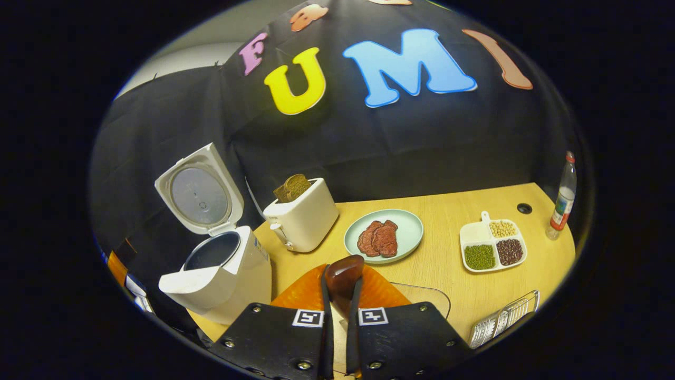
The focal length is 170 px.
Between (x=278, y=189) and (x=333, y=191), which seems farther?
(x=333, y=191)

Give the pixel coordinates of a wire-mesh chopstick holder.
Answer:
(503, 319)

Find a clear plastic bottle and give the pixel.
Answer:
[563,198]

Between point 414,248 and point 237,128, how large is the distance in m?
1.063

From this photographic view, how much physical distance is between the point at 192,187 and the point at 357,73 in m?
0.604

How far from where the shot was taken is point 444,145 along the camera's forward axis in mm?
395

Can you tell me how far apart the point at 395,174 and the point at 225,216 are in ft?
1.736

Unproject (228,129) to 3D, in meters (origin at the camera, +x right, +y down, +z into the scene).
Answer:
(-0.705, -0.463, 0.843)

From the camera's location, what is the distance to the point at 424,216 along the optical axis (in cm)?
43.6

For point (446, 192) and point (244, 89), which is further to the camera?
point (244, 89)

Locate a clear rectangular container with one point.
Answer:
(430, 298)

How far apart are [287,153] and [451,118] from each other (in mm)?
645

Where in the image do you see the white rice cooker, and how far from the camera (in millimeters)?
[221,274], 178 millimeters

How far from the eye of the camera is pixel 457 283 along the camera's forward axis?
0.208 m

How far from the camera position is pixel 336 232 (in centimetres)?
51.6

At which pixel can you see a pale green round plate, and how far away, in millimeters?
[408, 224], 416 millimeters

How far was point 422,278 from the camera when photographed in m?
0.260

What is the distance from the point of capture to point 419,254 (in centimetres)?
32.4

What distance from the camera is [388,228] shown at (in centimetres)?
42.1

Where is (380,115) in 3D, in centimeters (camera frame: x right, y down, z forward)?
(12.7, -26.3, 44.8)

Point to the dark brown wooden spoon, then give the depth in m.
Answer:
(344, 275), 0.102 m

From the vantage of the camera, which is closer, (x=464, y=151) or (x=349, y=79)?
(x=464, y=151)

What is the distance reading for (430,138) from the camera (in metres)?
0.407
